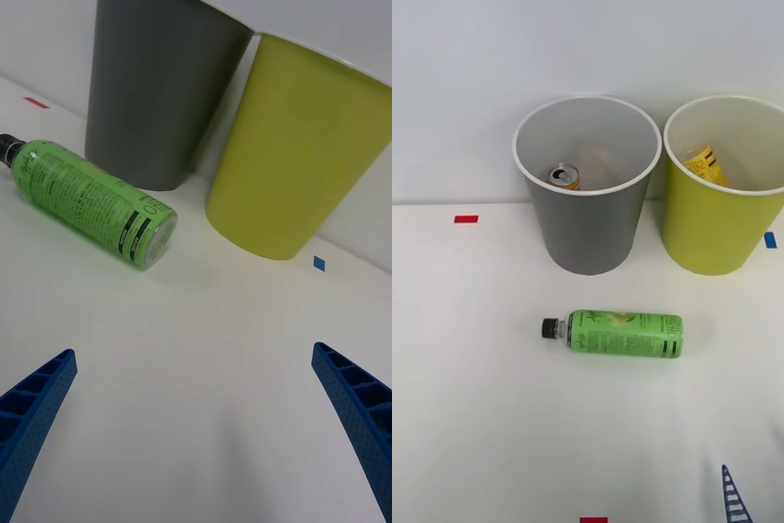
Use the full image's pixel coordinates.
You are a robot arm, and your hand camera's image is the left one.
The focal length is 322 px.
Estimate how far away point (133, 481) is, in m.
0.174
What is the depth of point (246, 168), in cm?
38.4
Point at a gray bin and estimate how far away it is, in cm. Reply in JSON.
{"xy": [155, 90], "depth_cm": 36.3}
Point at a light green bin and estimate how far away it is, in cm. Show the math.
Position in the image: (298, 152)
Edges: (269, 258), (335, 60)
Span in pixels = √((335 - 269)² + (258 - 60)²) = 209 px
Actual span ≈ 23.2 cm
Depth = focal length · actual span / span in pixels = 322 · 23.2 / 209 = 35.7 cm
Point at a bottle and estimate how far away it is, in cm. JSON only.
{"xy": [90, 200], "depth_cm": 29.1}
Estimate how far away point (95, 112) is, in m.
0.409
